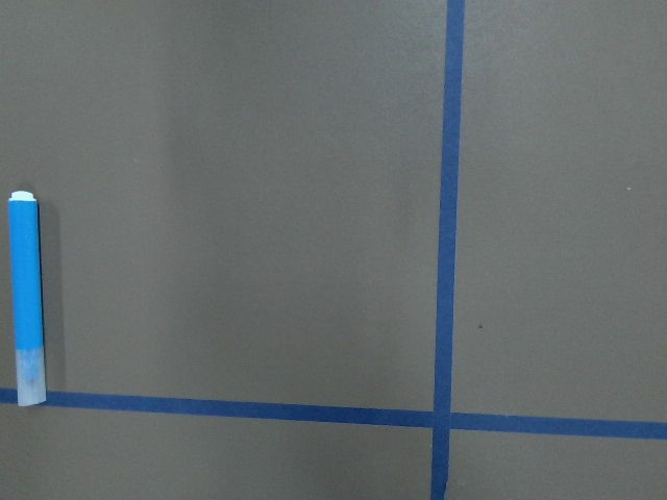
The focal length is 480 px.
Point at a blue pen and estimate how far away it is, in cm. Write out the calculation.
Position in the image: (26, 297)
Endpoints: (22, 190), (31, 405)
Size in the image = √((31 - 22)² + (405 - 190)²) = 215 px
Physical size ≈ 13.6 cm
Distance from the camera = focal length × physical size / size in the image = 480 × 13.6 / 215 = 30.4 cm
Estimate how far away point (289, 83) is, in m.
0.29
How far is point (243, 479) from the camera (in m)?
0.30
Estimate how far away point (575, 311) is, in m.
0.28
